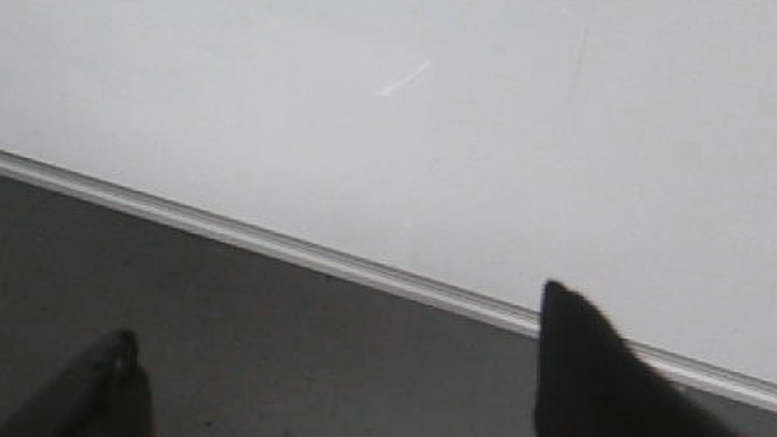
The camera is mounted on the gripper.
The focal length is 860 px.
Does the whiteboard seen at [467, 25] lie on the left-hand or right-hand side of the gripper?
right
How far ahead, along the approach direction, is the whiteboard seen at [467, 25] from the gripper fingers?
27.1 centimeters
